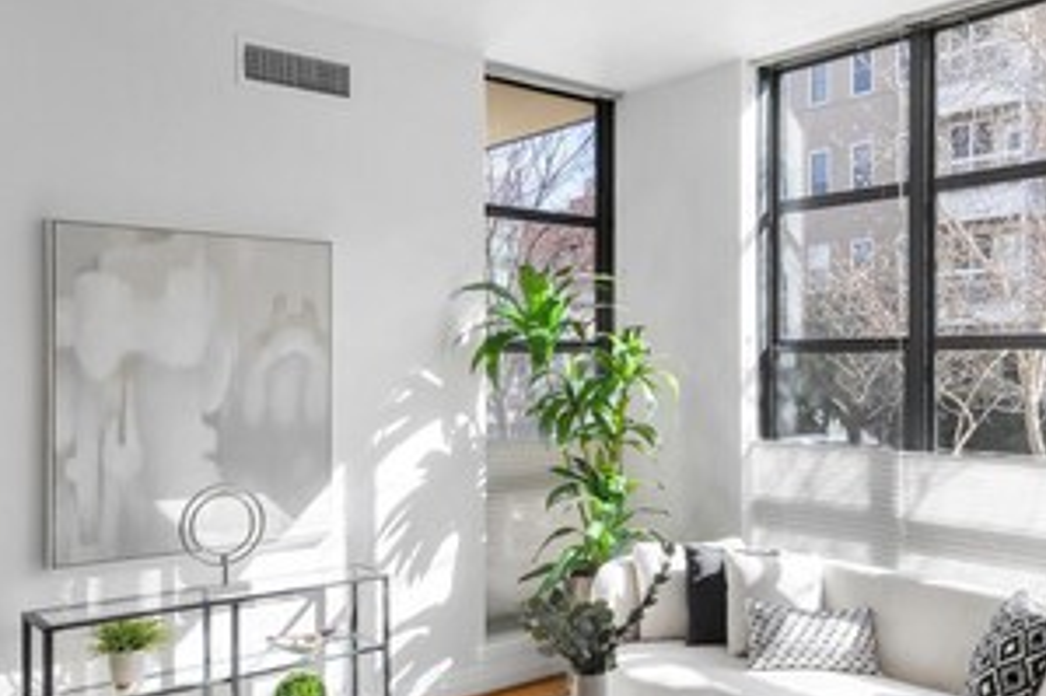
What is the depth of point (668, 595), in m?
4.066
